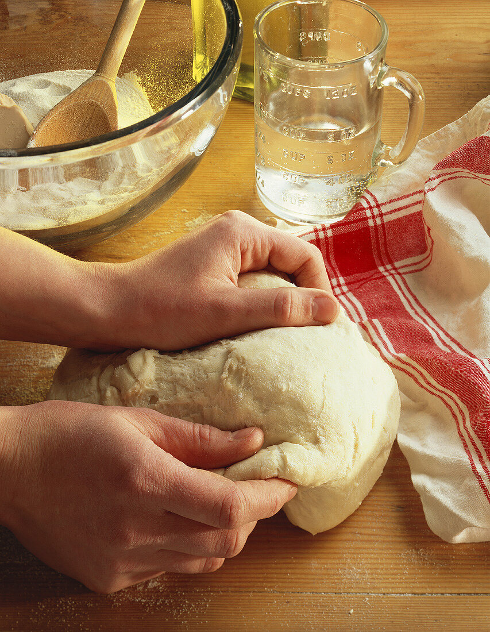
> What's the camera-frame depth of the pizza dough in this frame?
556 mm
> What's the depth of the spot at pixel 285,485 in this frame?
543 mm
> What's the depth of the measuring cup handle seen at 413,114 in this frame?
698 mm
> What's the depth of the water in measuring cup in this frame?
711 mm
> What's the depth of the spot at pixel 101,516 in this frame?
528 mm
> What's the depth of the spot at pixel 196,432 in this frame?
552 mm
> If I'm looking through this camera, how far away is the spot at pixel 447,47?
904 mm
